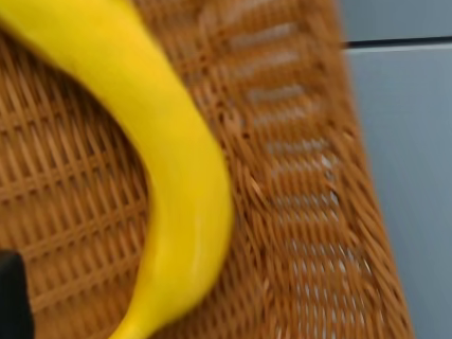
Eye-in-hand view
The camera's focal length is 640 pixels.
**Check: the banana @ (128, 83) lies to the left of the end effector? (Y/N)**
Y

**find the forward offset of the banana @ (128, 83) from the fingertips along the approach axis
Measure in millimetres.**
130 millimeters

